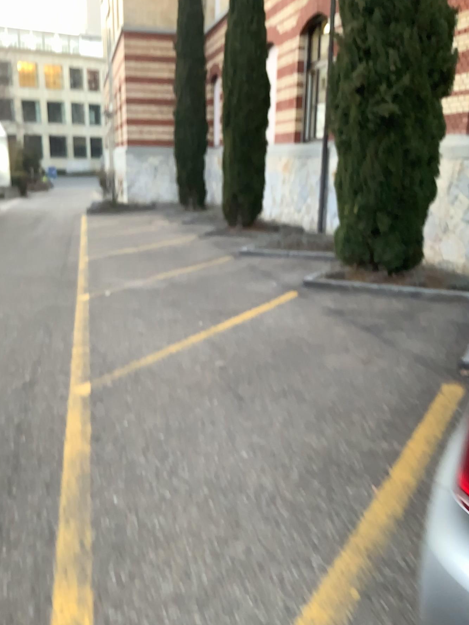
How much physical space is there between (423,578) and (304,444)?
1776 millimetres

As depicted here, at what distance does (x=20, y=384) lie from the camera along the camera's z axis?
4.16 metres

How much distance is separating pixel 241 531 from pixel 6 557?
96 centimetres

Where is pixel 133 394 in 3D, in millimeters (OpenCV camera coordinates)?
(-707, 577, 3963)

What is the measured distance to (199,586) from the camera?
6.93 feet

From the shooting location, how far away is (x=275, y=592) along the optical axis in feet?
6.85

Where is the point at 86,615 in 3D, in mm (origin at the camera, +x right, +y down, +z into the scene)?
(-528, 1080, 2021)

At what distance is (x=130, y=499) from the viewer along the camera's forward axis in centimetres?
266

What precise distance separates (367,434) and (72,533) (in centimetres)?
175

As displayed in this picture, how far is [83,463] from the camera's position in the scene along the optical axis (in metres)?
3.01

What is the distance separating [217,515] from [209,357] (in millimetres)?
2264

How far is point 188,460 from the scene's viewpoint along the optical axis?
3022 millimetres

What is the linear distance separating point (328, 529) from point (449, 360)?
2637mm

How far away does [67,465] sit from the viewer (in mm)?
2965

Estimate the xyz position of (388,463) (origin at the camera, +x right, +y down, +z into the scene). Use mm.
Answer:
(807, 789, 2979)

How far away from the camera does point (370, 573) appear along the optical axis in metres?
2.16

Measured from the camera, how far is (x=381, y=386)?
161 inches

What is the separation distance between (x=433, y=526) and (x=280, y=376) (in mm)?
2927
